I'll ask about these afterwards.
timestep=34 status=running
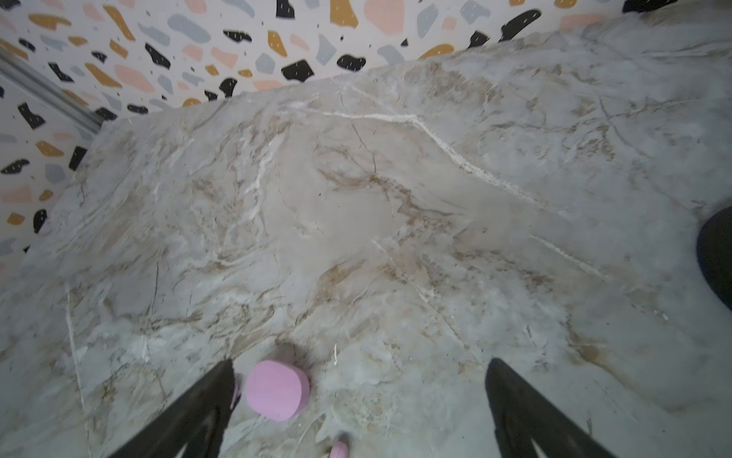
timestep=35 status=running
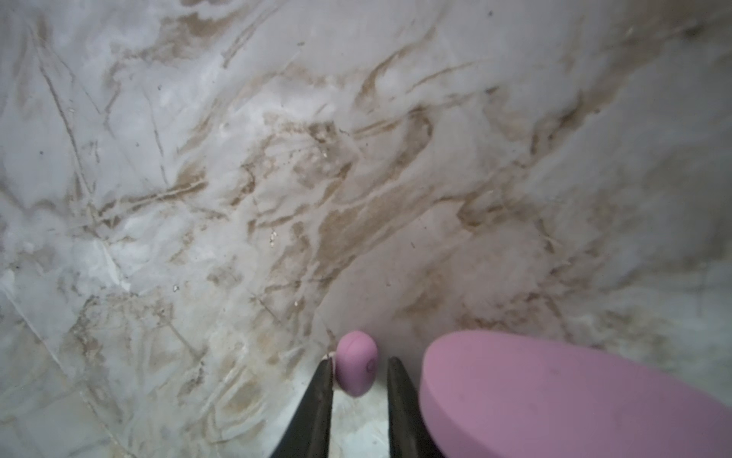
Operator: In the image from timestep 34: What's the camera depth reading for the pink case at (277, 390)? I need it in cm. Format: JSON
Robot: {"value_cm": 23.2}
